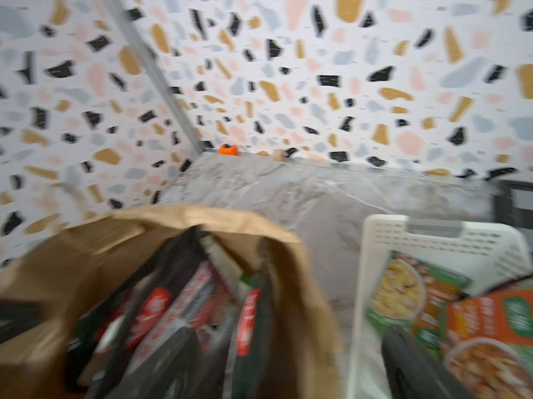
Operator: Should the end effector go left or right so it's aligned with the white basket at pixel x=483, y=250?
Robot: Right.
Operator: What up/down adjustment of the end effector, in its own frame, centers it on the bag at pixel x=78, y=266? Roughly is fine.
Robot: 47 mm down.
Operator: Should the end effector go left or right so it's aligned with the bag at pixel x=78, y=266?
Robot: Left.
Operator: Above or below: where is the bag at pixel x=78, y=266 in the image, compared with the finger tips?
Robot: Above.
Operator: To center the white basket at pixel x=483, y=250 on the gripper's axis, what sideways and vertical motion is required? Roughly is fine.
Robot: 307 mm right, 139 mm down.
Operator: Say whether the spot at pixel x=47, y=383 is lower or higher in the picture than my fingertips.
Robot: Lower.
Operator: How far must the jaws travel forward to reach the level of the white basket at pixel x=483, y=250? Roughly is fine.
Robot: 243 mm.
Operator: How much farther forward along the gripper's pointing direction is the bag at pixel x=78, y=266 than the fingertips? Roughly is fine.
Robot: 96 mm.
